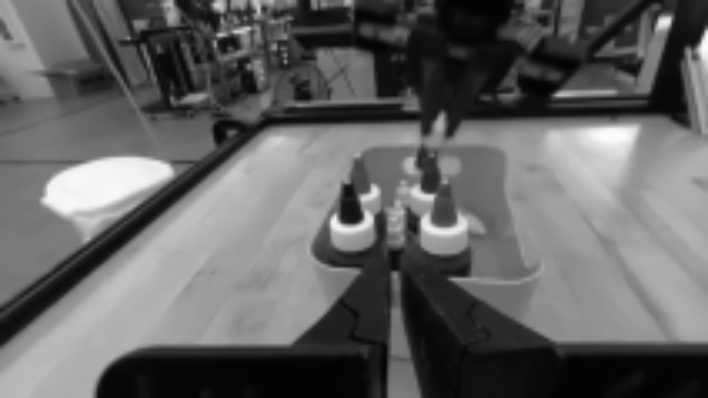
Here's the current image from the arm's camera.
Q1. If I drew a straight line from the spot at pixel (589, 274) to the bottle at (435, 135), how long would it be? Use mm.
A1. Between the spot at pixel (589, 274) and the bottle at (435, 135), the distance is 182 millimetres.

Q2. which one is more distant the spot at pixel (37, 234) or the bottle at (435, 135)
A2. Of the two, the spot at pixel (37, 234) and the bottle at (435, 135), the farther is the spot at pixel (37, 234).

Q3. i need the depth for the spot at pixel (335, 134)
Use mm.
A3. The distance between the lens and the spot at pixel (335, 134) is 660 millimetres.

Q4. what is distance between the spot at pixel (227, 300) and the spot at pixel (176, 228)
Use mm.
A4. Measured point to point, the spot at pixel (227, 300) and the spot at pixel (176, 228) are 158 millimetres apart.

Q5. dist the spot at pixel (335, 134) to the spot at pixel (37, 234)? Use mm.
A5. The actual distance between the spot at pixel (335, 134) and the spot at pixel (37, 234) is close to 2105 millimetres.

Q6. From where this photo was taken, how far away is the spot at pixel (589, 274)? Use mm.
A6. The depth of the spot at pixel (589, 274) is 305 millimetres.

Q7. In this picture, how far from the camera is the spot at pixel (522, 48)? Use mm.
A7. From where the picture was taken, the spot at pixel (522, 48) is about 284 millimetres away.

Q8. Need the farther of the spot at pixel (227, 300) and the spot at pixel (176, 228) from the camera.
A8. Out of the spot at pixel (227, 300) and the spot at pixel (176, 228), the one further from the camera is the spot at pixel (176, 228).

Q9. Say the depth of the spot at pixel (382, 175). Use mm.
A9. Relative to the camera, the spot at pixel (382, 175) sits at a depth of 374 millimetres.

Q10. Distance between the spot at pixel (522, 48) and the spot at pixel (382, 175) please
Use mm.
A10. The distance from the spot at pixel (522, 48) to the spot at pixel (382, 175) is 168 millimetres.

